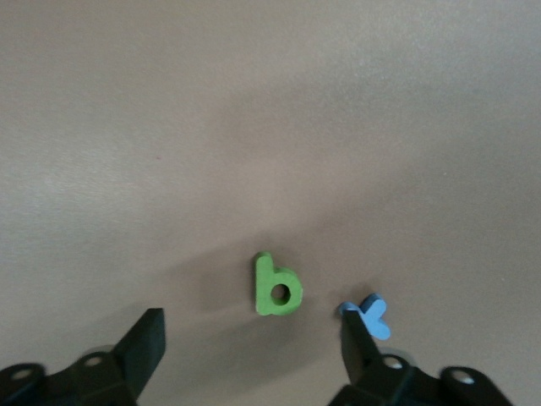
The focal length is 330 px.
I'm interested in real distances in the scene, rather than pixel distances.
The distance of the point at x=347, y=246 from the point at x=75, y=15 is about 17.0 centimetres.
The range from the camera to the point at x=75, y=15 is 14.6 centimetres.
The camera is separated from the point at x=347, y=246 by 17.5 centimetres.
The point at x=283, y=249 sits 17.2 centimetres from the camera.
